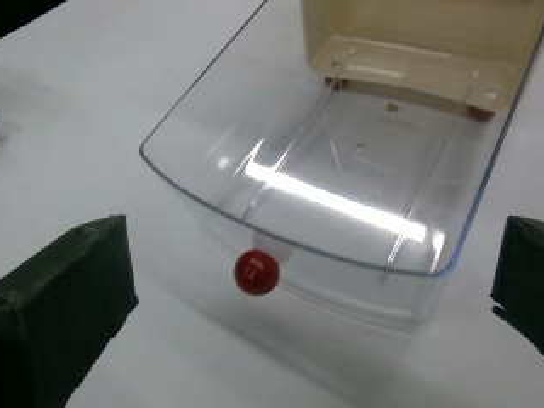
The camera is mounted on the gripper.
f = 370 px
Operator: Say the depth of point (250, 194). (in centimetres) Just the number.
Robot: 21
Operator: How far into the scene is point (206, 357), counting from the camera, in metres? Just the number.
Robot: 0.16
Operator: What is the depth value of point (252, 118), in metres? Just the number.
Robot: 0.25
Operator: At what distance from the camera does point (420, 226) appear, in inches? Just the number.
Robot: 7
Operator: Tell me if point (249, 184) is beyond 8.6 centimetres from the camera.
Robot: yes
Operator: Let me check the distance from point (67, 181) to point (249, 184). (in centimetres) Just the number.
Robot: 12
